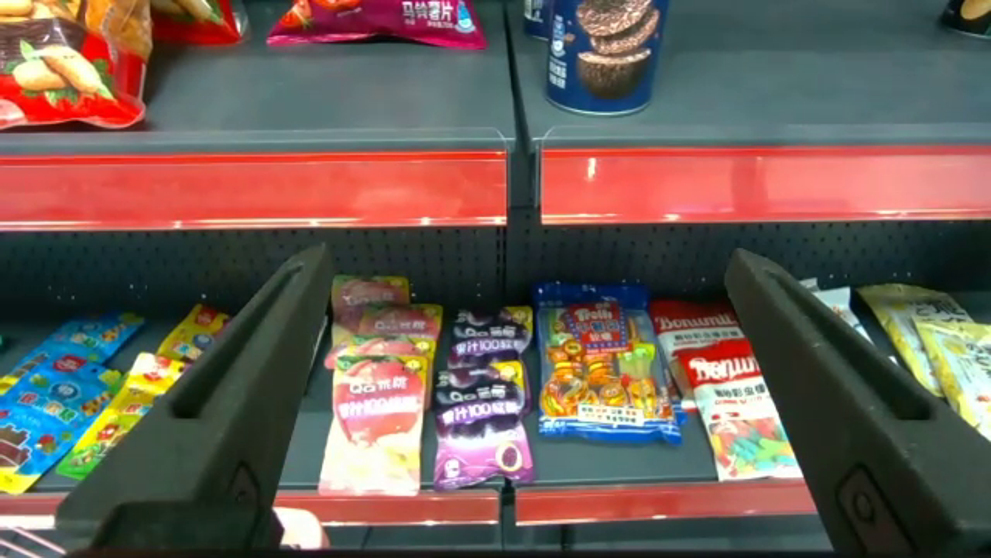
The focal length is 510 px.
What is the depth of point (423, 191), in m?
0.270
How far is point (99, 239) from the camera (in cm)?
66.1
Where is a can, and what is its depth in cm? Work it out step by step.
Position in the image: (604, 53)
Edges: (548, 50), (656, 59)
Apparent size = sqrt((656 - 548)^2 + (59 - 50)^2) = 108 px
Real size: about 6.1 cm
Distance from the camera = focal length * real size / apparent size = 510 * 6.1 / 108 = 28.8 cm
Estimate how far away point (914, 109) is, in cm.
29.9
